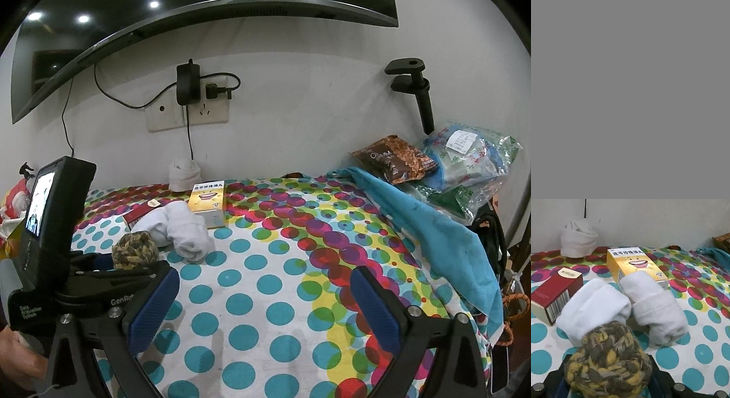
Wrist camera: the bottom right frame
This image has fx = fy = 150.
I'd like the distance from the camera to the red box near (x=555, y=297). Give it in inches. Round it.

about 5 inches

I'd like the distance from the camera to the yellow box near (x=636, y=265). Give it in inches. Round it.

about 7 inches

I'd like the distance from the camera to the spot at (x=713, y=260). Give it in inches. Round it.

about 14 inches

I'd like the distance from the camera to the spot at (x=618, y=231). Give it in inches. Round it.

about 11 inches

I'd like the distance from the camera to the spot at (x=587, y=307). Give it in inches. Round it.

about 4 inches

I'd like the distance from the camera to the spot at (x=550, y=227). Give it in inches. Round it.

about 9 inches

